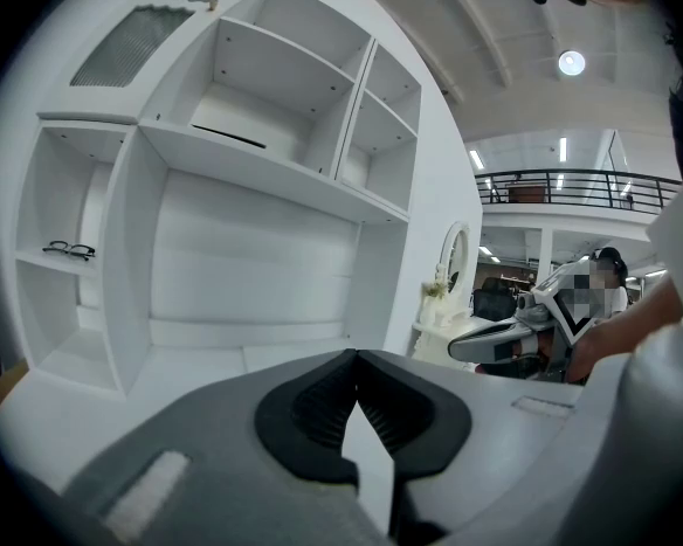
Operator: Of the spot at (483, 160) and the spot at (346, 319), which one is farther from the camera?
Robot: the spot at (483, 160)
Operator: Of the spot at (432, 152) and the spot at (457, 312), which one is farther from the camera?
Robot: the spot at (457, 312)
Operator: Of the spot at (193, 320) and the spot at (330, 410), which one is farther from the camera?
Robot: the spot at (193, 320)
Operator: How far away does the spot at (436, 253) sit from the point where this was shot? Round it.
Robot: approx. 117 centimetres
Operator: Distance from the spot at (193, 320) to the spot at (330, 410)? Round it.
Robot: approx. 59 centimetres
